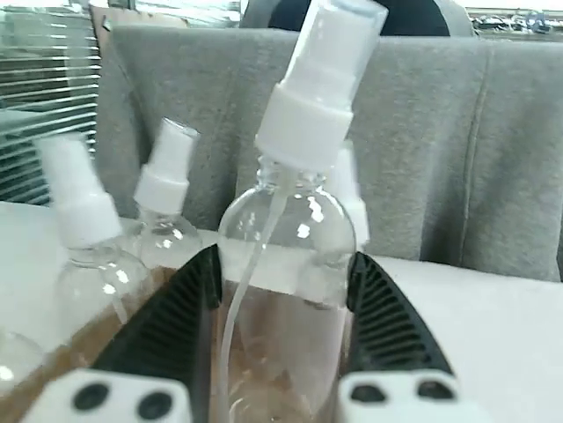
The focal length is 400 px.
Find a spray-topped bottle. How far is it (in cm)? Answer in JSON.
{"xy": [164, 240], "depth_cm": 19.0}
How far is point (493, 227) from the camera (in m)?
0.33
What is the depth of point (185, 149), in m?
0.18
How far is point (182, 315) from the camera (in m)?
0.10
